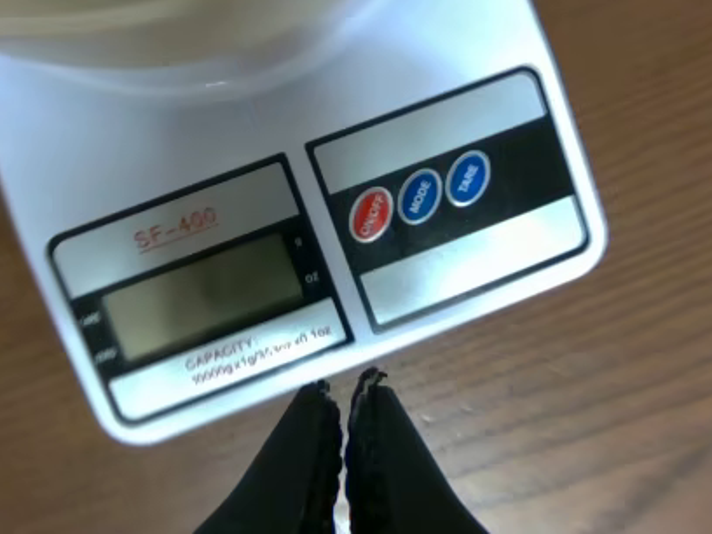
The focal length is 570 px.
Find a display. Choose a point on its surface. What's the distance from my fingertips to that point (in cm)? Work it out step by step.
Where the fingertips would meet: pixel (344, 421), depth ≈ 9.5 cm
Display: pixel (227, 290), depth ≈ 15.2 cm
Ahead = object depth - fingertip depth = 15.2 - 9.5 = 5.7 cm
Right of the fingertips ≈ -3.2 cm
Down from the fingertips ≈ -1.5 cm
Distance = √(ahead² + right² + down²) = √(5.7² + (-3.2)² + (-1.5)²) = 6.7 cm
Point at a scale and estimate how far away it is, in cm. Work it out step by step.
Position in the image: (278, 219)
Opposite edges: (27, 255), (558, 75)
Size in the image = √((558 - 27)² + (255 - 75)²) = 561 px
Actual size ≈ 15.0 cm
Distance from the camera = focal length · actual size / size in the image = 570 · 15.0 / 561 = 15.2 cm
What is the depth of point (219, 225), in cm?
15.0
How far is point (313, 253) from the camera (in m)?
0.153
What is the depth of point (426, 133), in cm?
15.4
